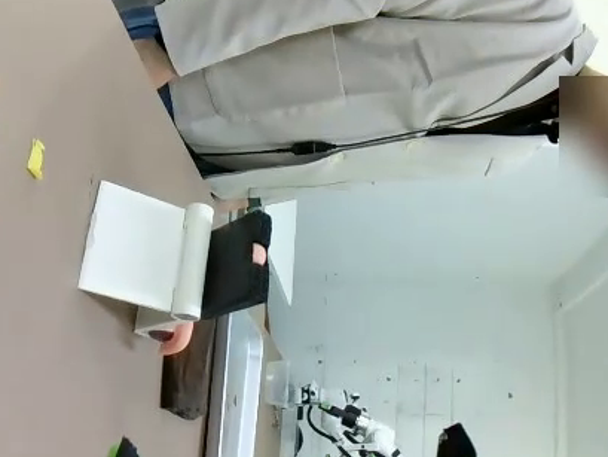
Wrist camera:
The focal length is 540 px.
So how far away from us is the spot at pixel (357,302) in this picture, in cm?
408.9 cm
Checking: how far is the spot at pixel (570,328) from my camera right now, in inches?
140.2 in
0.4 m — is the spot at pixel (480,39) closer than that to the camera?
no
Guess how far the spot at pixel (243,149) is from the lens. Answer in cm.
81.7 cm
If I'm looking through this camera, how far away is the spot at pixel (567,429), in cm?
332.5 cm
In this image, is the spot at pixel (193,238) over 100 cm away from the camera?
no
